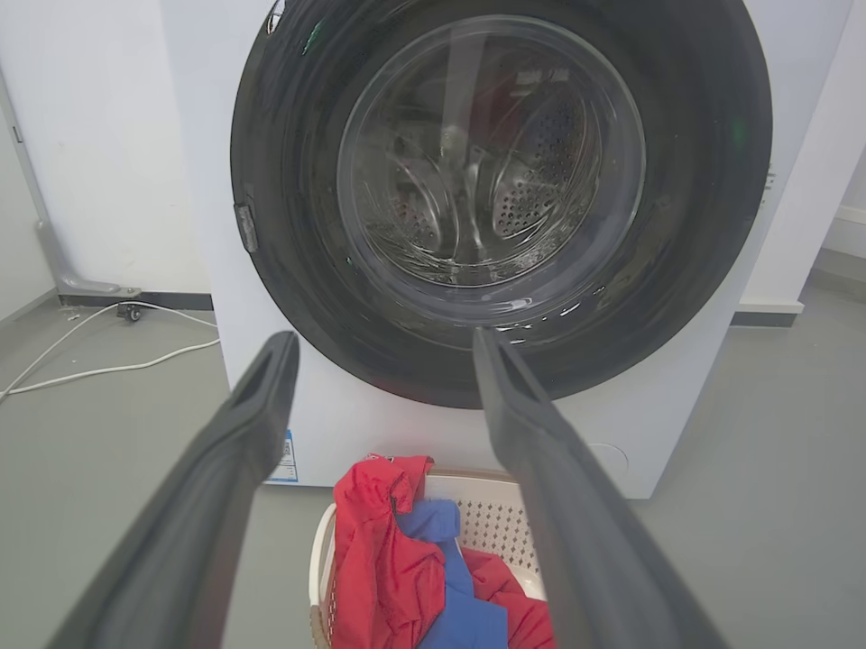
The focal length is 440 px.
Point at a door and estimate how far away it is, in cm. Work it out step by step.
Location: (698, 179)
Endpoints: (234, 204), (759, 204)
Apparent size = 759 - 234 = 525 px
Real size ≈ 48.9 cm
Distance = focal length × real size / apparent size = 440 × 48.9 / 525 = 41.0 cm
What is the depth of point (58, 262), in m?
1.136
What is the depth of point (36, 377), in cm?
94.6
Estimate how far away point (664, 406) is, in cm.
56.9
